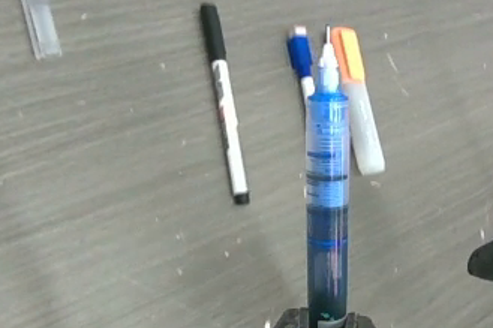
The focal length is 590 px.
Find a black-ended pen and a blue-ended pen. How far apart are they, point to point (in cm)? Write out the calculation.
Black-ended pen: pixel (207, 11), depth ~ 40.2 cm
Blue-ended pen: pixel (297, 42), depth ~ 43.8 cm
Gap across the image ~ 6.0 cm
Depth gap = 43.8 - 40.2 = 3.6 cm
Total distance = sqrt(gap across the image**2 + depth gap**2) = sqrt(6.0**2 + 3.6**2) = 7.0 cm
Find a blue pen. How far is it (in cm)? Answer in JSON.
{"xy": [327, 120], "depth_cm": 12.7}
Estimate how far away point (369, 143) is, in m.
0.457
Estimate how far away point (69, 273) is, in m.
0.334
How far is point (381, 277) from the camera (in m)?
0.459
